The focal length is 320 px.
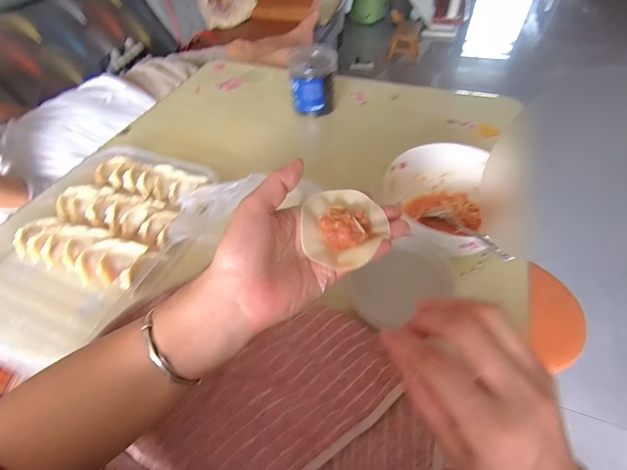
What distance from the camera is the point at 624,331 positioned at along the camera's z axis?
36.75 inches

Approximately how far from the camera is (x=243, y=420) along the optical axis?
28.1 centimetres

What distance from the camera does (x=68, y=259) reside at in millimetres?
385

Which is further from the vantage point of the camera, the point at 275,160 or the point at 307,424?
the point at 275,160

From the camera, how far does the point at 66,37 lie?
3.856 ft

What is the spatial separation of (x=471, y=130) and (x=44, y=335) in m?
0.68

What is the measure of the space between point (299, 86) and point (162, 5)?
1397 millimetres

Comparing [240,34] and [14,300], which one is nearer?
[14,300]

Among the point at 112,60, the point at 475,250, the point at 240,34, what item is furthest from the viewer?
the point at 240,34

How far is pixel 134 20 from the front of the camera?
1392 millimetres

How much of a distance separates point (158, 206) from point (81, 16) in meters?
1.28

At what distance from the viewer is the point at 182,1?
5.064ft

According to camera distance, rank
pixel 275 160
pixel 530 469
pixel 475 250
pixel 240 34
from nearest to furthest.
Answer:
pixel 530 469
pixel 475 250
pixel 275 160
pixel 240 34

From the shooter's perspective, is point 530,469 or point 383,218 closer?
point 530,469

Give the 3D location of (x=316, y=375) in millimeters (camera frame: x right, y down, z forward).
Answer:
(3, 135, 303)

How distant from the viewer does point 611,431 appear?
877 mm

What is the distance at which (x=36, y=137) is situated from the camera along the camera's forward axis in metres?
0.82

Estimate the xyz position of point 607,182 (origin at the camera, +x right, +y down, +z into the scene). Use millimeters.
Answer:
(1688, -304, 1810)

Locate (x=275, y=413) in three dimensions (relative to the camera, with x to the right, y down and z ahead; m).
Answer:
(-0.034, 0.160, 0.283)

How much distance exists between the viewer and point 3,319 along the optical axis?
1.168 ft

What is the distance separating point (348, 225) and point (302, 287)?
6.2 centimetres

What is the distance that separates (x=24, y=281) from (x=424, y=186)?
526 mm

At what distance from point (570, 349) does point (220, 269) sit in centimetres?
69.8
